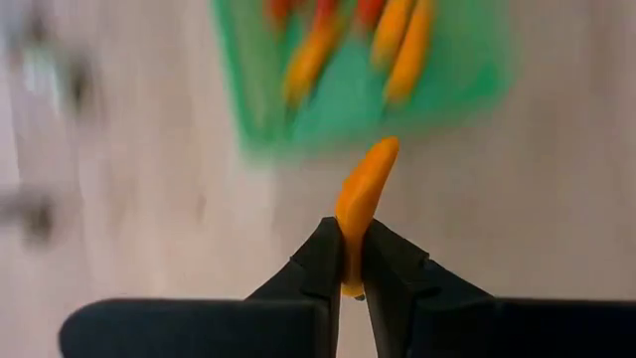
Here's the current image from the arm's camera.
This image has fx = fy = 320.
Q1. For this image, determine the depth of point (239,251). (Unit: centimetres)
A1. The camera is 20.2 cm from point (239,251).

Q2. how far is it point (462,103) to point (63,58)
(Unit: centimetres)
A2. Roughly 26.4 cm in a straight line.

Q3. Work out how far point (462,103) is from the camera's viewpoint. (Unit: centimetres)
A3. 17.9 cm from the camera.

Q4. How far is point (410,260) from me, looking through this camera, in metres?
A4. The depth is 0.074 m.

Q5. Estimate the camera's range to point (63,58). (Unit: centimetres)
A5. It's roughly 22.0 cm from the lens.

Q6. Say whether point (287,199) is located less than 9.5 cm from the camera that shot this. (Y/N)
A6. N

